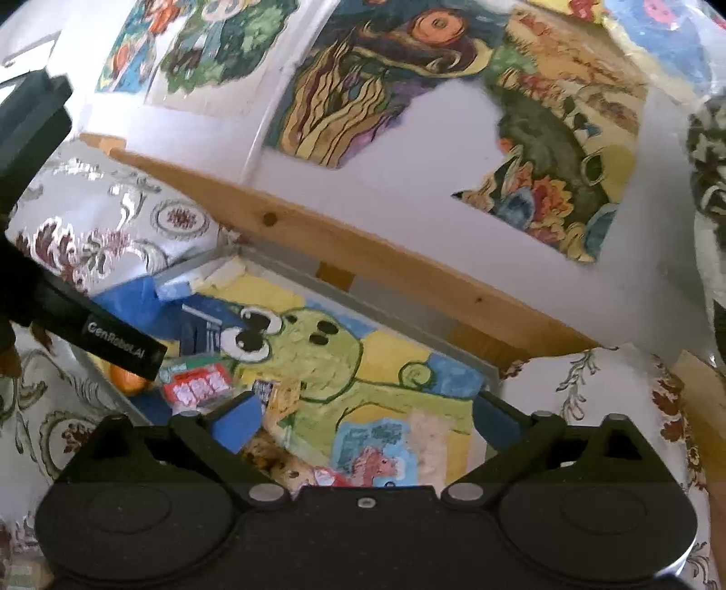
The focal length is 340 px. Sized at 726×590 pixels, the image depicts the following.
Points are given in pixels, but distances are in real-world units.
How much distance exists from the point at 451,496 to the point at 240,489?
40mm

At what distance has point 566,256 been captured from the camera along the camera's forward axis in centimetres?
43.2

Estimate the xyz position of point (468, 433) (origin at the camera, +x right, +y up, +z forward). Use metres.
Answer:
(0.097, -0.114, 0.300)

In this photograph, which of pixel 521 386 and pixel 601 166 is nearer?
pixel 521 386

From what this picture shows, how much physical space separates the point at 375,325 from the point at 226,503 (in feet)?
1.138

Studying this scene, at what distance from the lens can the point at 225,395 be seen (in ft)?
0.747

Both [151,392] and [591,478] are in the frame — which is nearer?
[591,478]

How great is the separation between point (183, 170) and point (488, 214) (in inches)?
17.70

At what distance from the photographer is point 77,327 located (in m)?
0.101

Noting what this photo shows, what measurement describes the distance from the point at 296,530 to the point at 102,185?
43.5 cm

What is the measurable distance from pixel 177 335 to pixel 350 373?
175 mm

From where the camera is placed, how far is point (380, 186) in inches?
17.91

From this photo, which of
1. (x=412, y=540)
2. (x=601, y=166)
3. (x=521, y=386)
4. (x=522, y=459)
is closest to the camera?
(x=412, y=540)

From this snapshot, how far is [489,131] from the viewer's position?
1.331 ft

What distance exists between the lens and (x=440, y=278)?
1.344 feet

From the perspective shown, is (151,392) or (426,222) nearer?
(151,392)

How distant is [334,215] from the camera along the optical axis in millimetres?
476

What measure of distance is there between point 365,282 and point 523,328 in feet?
0.695

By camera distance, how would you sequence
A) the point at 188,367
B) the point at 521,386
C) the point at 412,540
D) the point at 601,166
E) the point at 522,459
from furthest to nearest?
the point at 601,166, the point at 521,386, the point at 188,367, the point at 522,459, the point at 412,540

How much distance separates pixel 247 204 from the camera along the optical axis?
424 mm

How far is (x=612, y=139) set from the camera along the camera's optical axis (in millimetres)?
365

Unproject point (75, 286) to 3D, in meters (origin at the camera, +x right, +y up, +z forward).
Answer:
(-0.282, 0.026, 0.237)

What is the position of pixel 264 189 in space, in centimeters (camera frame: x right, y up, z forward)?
(-15.6, 19.0, 47.9)
